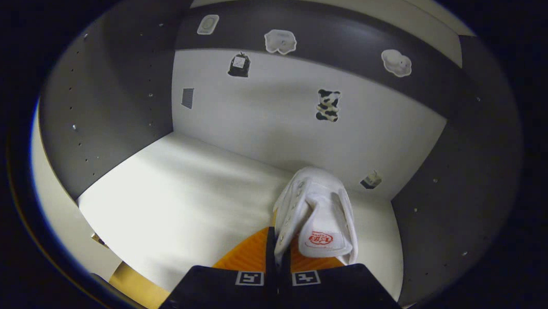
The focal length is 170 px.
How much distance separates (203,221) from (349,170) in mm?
236

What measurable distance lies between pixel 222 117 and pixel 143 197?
7.69 inches

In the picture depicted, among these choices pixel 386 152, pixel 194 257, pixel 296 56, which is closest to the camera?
pixel 194 257

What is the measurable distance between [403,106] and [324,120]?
12.5 centimetres

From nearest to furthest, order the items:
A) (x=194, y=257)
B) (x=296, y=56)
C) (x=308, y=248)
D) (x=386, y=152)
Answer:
1. (x=308, y=248)
2. (x=194, y=257)
3. (x=296, y=56)
4. (x=386, y=152)

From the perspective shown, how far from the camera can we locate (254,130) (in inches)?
10.46

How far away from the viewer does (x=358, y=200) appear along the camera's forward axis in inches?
10.15

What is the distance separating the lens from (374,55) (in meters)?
0.149

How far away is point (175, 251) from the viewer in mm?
125

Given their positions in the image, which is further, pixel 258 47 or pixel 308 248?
pixel 258 47

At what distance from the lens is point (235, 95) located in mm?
239

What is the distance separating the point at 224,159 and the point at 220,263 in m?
0.224

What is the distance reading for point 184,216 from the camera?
0.169 m

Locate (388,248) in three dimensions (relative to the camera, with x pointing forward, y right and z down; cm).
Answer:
(16.7, 17.5, 16.4)

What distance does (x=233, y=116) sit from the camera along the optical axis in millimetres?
262

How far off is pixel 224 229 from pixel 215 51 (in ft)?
0.950

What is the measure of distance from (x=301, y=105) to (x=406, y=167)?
216mm

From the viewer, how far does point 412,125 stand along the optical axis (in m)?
0.180

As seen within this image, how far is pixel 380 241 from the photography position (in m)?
0.180

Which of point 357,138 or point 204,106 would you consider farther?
point 204,106

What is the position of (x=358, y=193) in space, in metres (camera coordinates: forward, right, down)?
(0.273, 0.157, 0.084)

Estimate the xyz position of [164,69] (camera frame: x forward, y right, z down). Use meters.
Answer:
(0.215, -0.202, -0.176)

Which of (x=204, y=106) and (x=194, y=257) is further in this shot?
(x=204, y=106)
